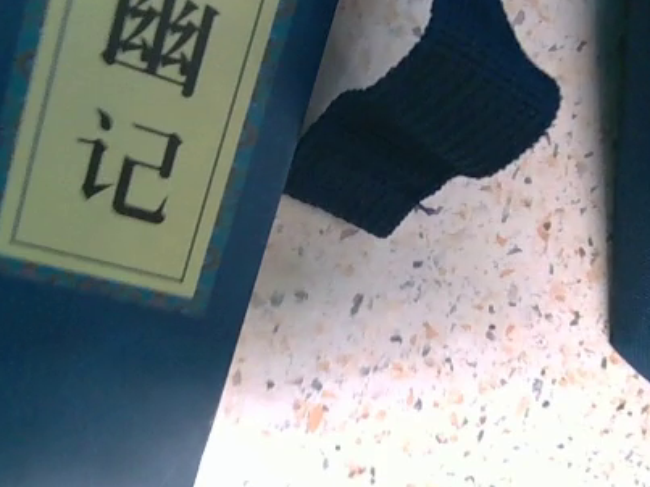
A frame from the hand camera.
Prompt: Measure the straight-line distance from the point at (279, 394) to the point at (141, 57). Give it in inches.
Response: 3 inches

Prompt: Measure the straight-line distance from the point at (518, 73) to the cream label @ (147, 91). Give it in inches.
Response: 2 inches

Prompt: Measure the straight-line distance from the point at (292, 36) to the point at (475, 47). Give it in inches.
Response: 1 inch

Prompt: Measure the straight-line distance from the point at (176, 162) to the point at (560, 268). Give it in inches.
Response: 4 inches

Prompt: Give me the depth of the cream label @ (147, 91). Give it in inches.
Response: 4 inches

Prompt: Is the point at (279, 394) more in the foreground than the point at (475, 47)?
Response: No

